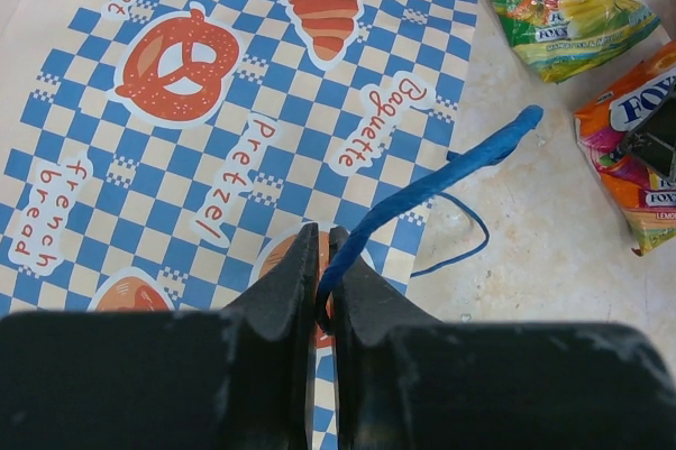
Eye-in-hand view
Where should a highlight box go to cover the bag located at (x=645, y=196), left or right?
right
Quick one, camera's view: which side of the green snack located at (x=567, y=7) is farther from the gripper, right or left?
right
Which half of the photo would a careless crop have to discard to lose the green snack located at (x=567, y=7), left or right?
right
